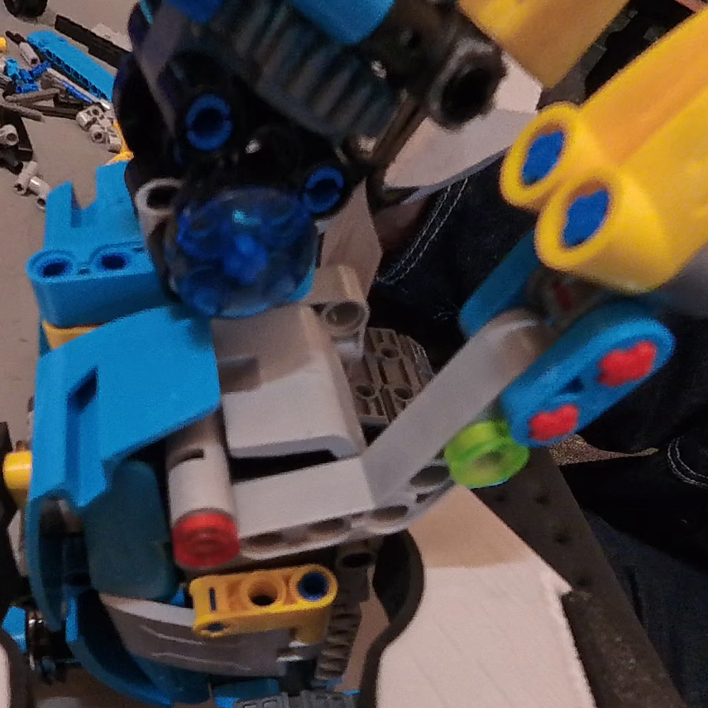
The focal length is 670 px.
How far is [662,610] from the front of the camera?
1.477ft

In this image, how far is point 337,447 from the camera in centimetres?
8.5

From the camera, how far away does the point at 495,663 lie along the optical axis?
0.257ft

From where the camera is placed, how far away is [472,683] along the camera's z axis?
7.5cm

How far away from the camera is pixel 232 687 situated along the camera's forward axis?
12.7cm

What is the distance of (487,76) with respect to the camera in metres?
0.076

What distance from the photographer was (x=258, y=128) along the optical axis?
0.080 metres
